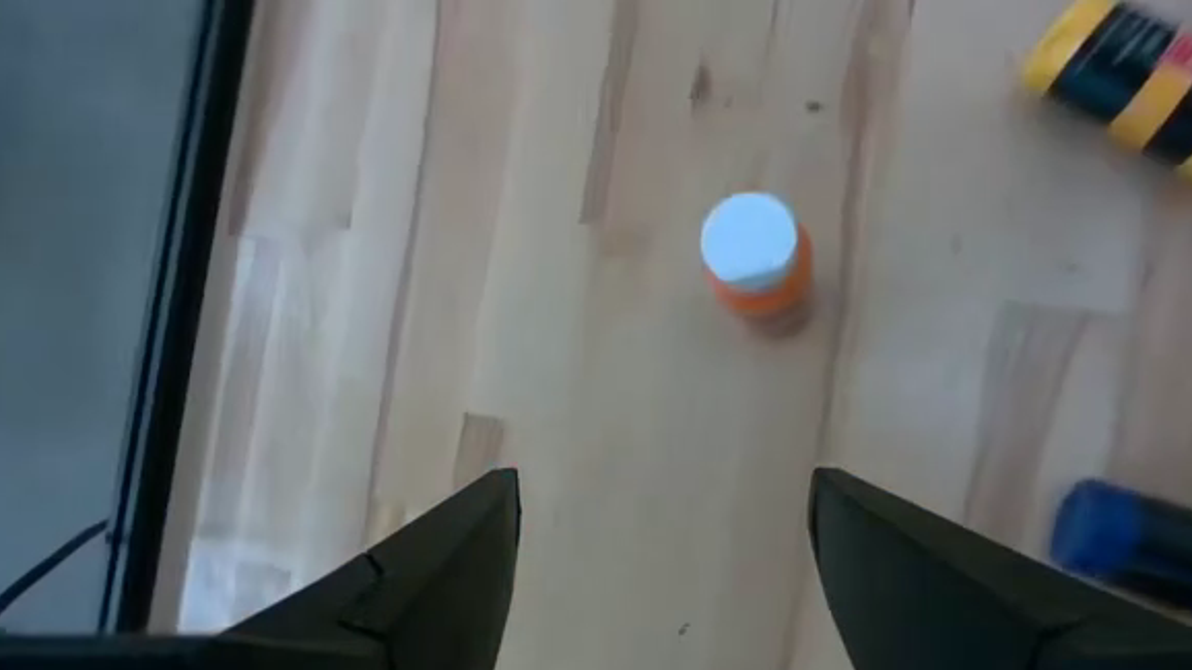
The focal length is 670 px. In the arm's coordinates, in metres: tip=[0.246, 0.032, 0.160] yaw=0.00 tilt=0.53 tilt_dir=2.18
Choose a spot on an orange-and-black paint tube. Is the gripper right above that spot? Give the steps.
Orange-and-black paint tube: pixel (1120, 62)
Going straight down, the gripper lands at: (770, 455)
Error right in the picture: about 0.121 m
Error up in the picture: about 0.132 m
Picture right, in the arm's axes = (cos(yaw), sin(yaw)) = (cos(0.00), sin(0.00)) = (1.000, 0.000)
Picture up, in the arm's axes = (-sin(yaw), cos(yaw)) = (0.000, 1.000)
Move = error right * picture right + error up * picture up = 0.121 * (1.000, 0.000) + 0.132 * (0.000, 1.000) = (0.121, 0.132) m
New position = tip + move = (0.246, 0.032) + (0.121, 0.132) = (0.367, 0.164) m
Distance to move = sqrt(0.121^2 + 0.132^2) = 0.179 m
Lined up (within 0.02 m)? 0.179 >= 0.02, so no
